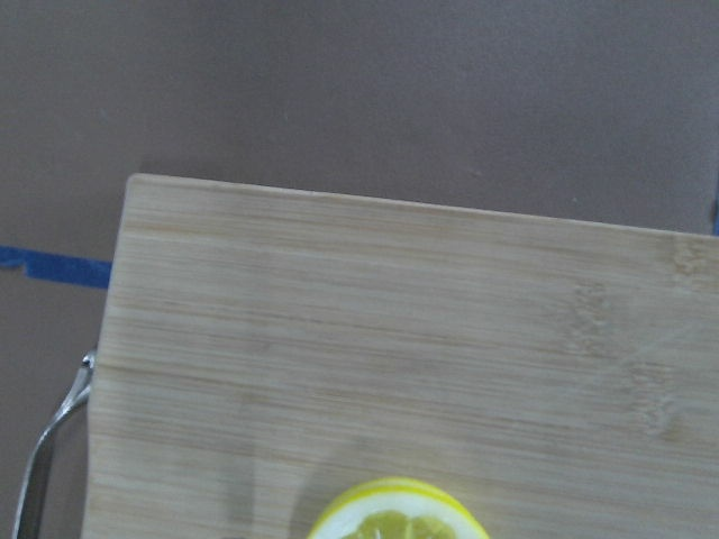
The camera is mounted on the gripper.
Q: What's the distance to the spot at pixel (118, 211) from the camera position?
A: ~19.3 centimeters
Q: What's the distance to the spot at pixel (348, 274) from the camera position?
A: ~17.1 centimeters
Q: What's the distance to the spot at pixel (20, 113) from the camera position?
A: ~19.9 centimeters
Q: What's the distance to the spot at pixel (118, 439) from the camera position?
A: ~17.0 centimeters
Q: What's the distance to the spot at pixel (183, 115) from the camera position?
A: ~19.5 centimeters
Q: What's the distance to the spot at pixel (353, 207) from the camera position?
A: ~17.3 centimeters
